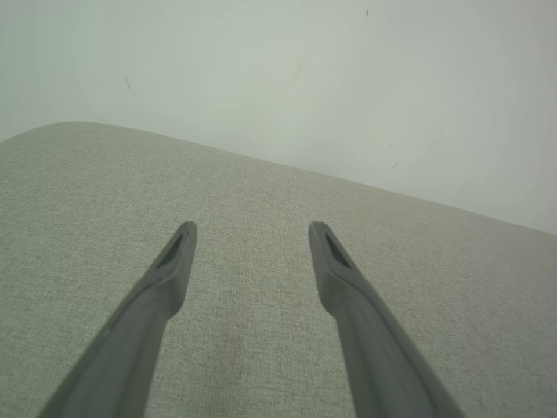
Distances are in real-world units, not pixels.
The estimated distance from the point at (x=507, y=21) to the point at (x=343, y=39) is 28.0 cm.
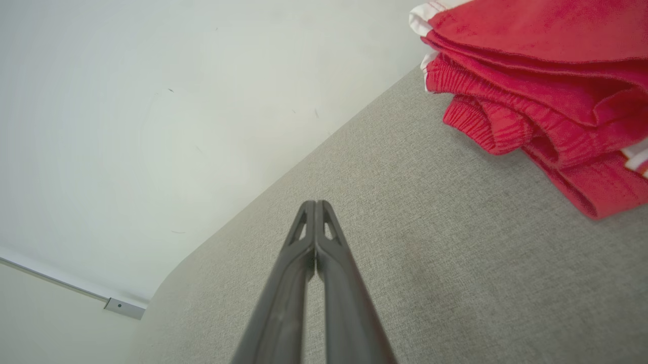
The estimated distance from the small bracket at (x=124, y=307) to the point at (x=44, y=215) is 44.5 cm.
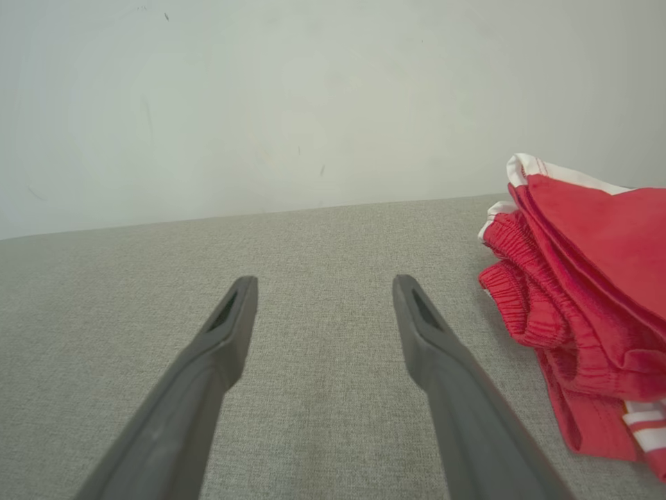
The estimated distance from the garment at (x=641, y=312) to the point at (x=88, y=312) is 36.2 cm.
